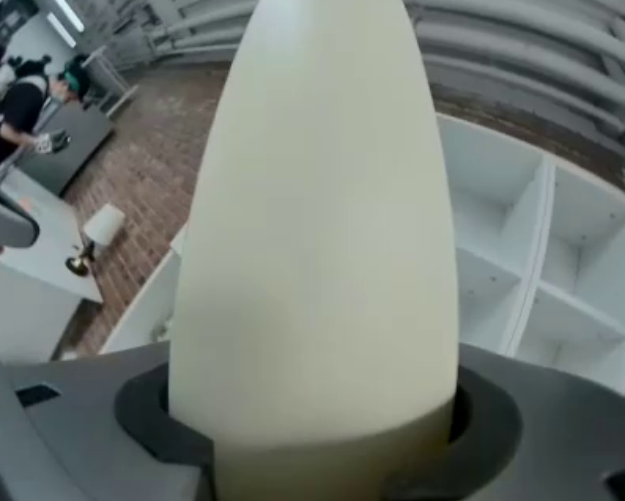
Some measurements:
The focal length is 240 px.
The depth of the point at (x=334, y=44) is 6 centimeters.
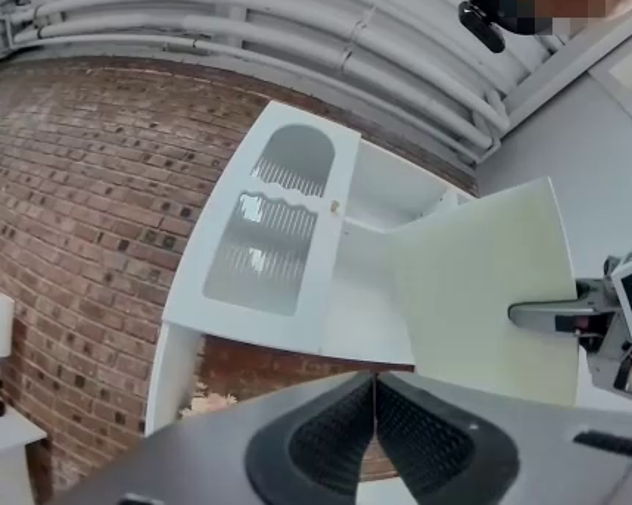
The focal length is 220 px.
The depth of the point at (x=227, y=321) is 43 centimeters.
